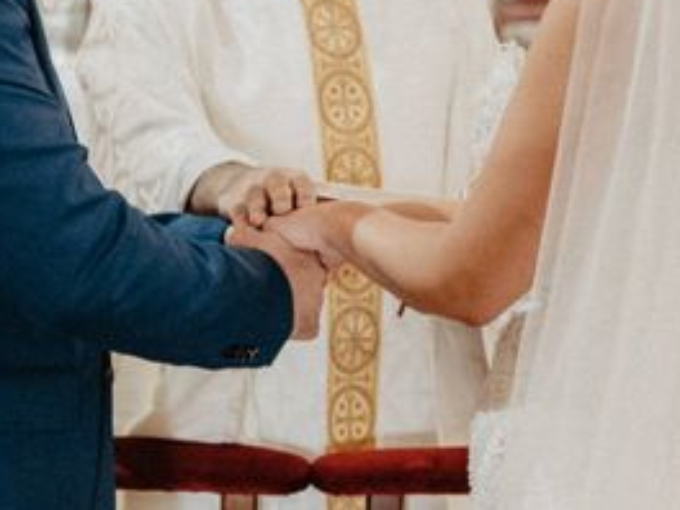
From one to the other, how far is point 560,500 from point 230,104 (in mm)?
1018

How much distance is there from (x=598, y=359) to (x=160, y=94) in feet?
3.01

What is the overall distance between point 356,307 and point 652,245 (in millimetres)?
879

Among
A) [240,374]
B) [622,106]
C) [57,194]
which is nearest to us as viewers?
[57,194]

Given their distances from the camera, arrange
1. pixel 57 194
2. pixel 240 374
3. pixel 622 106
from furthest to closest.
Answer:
pixel 240 374, pixel 622 106, pixel 57 194

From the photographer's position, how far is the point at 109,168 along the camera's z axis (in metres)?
2.86

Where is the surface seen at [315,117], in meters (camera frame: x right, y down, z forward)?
(-0.04, -0.21, 2.91)

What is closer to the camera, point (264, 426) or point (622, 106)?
point (622, 106)

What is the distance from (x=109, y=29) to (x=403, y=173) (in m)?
0.50

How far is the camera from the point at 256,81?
9.54 feet

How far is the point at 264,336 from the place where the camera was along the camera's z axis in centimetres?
205

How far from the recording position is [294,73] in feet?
9.57

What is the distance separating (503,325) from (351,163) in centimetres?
53

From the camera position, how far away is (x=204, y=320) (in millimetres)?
1939

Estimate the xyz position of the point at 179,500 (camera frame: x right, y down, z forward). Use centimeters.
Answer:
(-25, 37, 296)

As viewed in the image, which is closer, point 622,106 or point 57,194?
point 57,194

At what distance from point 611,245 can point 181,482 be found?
0.67 meters

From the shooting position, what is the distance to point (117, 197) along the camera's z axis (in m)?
1.84

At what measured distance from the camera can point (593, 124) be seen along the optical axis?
210 centimetres

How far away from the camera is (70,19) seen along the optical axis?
534 centimetres

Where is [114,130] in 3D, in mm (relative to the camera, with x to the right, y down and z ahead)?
(-323, -179, 2742)

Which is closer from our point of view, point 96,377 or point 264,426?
point 96,377

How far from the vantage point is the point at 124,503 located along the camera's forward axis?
3.00m
